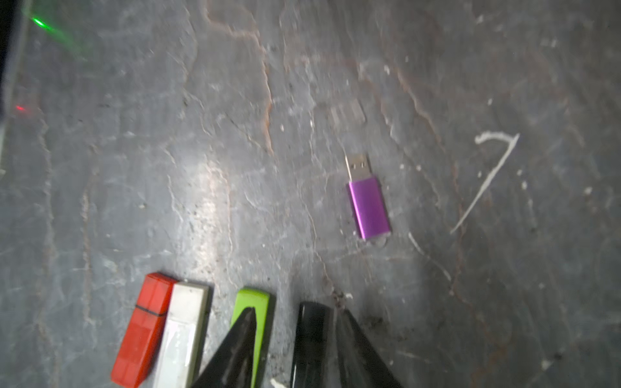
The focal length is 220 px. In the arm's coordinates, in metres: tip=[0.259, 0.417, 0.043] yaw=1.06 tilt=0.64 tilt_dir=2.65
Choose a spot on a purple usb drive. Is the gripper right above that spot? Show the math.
Purple usb drive: pixel (365, 194)
Where the gripper would land: (301, 298)
Error right in the image ≈ 0.037 m
Error up in the image ≈ 0.055 m
Image right, in the arm's axes = (cos(yaw), sin(yaw)) = (cos(1.06), sin(1.06)) = (0.489, 0.872)
Image up, in the arm's axes = (-sin(yaw), cos(yaw)) = (-0.872, 0.489)
Move = error right × image right + error up × image up = 0.037 × (0.489, 0.872) + 0.055 × (-0.872, 0.489) = (-0.030, 0.059) m
New position = tip + move = (0.259, 0.417) + (-0.030, 0.059) = (0.229, 0.476) m
Distance to move = √((-0.030)² + 0.059²) = 0.066 m
Lined up (within 0.02 m)? 0.066 ≥ 0.02, so no
